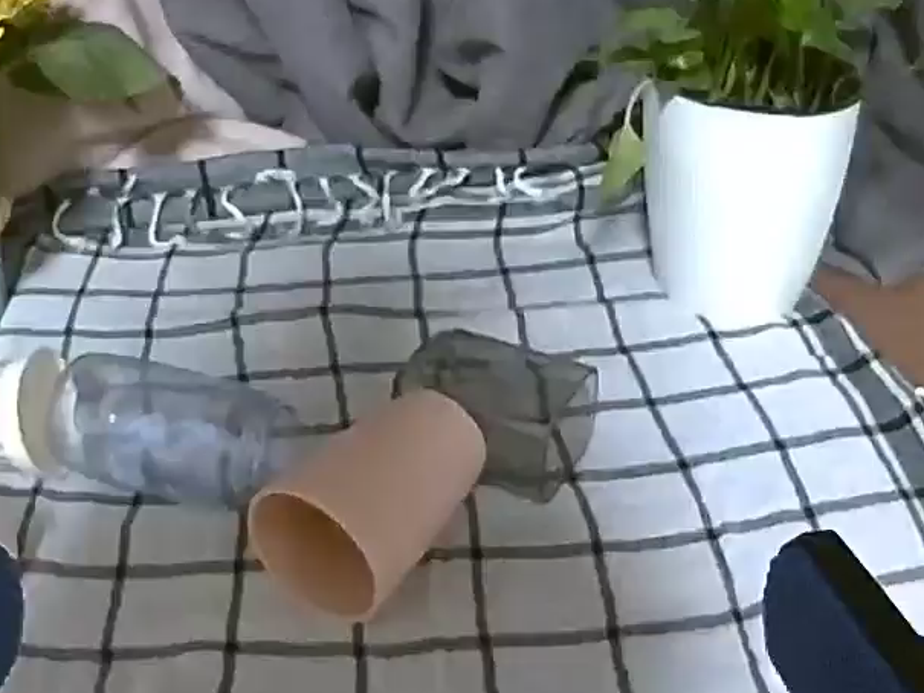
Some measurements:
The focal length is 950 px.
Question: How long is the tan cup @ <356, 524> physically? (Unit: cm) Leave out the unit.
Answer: 12

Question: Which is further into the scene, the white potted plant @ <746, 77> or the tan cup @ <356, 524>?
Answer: white potted plant

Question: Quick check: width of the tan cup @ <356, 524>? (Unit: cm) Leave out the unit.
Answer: 7

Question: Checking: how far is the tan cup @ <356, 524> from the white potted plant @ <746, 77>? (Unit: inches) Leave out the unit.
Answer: 14

